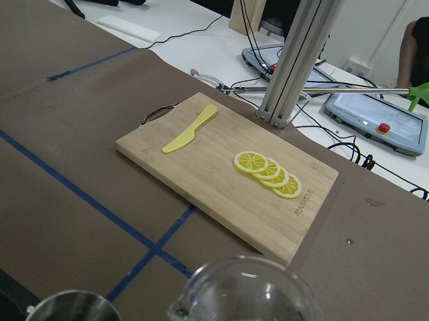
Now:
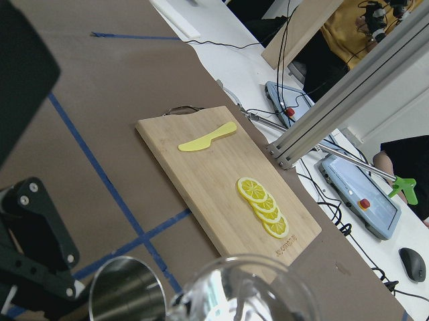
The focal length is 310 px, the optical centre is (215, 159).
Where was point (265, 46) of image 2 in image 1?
[229, 16]
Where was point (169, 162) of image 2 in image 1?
[158, 168]
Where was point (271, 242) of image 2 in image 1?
[286, 205]
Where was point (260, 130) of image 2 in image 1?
[249, 100]
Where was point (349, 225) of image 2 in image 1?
[370, 156]
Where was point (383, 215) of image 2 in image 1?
[409, 131]
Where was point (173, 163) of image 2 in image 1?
[162, 168]
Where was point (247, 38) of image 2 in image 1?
[208, 16]
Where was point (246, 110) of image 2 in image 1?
[230, 86]
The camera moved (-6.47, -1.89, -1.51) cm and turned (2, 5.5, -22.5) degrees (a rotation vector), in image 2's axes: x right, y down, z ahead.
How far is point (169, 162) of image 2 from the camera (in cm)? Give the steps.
Same point in image 1: (158, 168)
Lens distortion: small
Without the rotation = (158, 168) rotated by (-2, -5.5, 22.5) degrees = (126, 150)
Shift in x = 126 − 169 = -43 px
Pixels from centre = 126 − 215 = -89 px
Depth = (focal length × move right − pixels from centre × move ahead) / shift = (310 × (-6.47) − (-89) × (-1.51)) / (-43) = (-2005.7 − 134.39) / (-43) = -2140.09 / (-43) = 49.8 cm
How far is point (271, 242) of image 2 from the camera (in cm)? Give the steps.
Same point in image 1: (286, 205)
Lens distortion: small
Without the rotation = (286, 205) rotated by (-2, -5.5, 22.5) degrees = (232, 233)
Shift in x = 232 − 271 = -39 px
Pixels from centre = 232 − 215 = 17 px
Depth = (focal length × move right − pixels from centre × move ahead) / shift = (310 × (-6.47) − 17 × (-1.51)) / (-39) = (-2005.7 − (-25.67)) / (-39) = -1980.03 / (-39) = 50.8 cm
